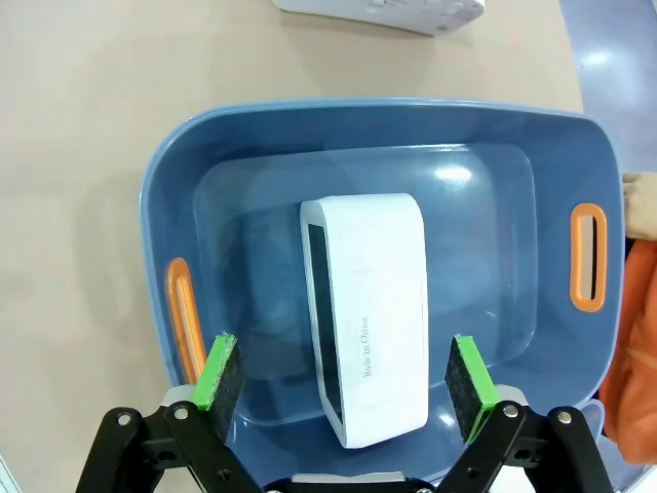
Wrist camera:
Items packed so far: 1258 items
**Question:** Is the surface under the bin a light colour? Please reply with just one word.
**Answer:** Yes

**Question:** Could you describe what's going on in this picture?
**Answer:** A black gripper is positioned over a blue plastic bin with orange handles, and a white device with a dark panel on its side lies inside. The bin sits on a beige surface, with part of another white object at the top and some orange material at the right edge.

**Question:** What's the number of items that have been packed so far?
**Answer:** So far, 1258 items have been packed.

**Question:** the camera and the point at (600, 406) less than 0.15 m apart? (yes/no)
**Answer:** no

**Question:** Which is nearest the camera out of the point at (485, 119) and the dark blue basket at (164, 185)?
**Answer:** the dark blue basket at (164, 185)

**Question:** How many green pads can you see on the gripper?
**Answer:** Two green pads.

